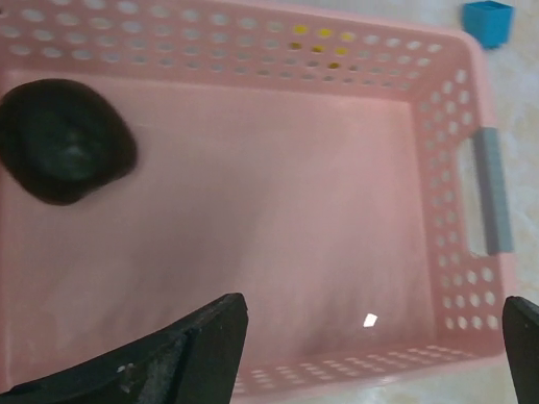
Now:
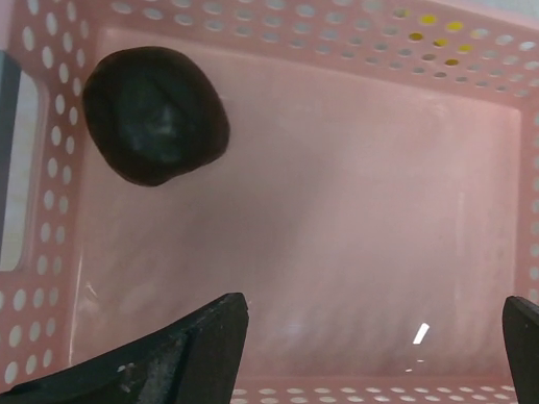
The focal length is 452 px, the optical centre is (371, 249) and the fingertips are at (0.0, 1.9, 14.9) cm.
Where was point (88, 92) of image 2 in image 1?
out of view
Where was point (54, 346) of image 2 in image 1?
out of view
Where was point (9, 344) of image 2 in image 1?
out of view
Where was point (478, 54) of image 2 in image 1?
[354, 56]
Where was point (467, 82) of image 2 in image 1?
[353, 83]
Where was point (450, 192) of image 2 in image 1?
[360, 181]
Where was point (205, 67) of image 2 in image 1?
[107, 94]
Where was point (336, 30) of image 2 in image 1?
[222, 49]
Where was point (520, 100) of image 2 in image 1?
[405, 93]
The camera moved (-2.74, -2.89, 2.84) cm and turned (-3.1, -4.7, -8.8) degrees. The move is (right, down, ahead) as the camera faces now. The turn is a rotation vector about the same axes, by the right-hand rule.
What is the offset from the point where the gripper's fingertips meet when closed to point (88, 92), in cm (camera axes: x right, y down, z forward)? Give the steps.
Same point in image 1: out of view, so can't triangulate
Depth ~ 20.0 cm
Right of the camera ~ -12.7 cm
Down from the camera ~ -7.1 cm
From the fingertips = (right, down, depth) - fingertips = (-12.7, -7.1, 20.0) - (0.0, 1.9, 14.9) = (-12.7, -9.0, 5.1) cm
Would closing now pinch that exact spot? no
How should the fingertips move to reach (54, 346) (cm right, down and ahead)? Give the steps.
Same point in image 1: out of view, so can't triangulate
Depth ~ 21.7 cm
Right of the camera ~ -15.4 cm
Down from the camera ~ 4.7 cm
From the fingertips = (right, down, depth) - fingertips = (-15.4, 4.7, 21.7) - (0.0, 1.9, 14.9) = (-15.4, 2.8, 6.8) cm
Would closing now pinch that exact spot? no
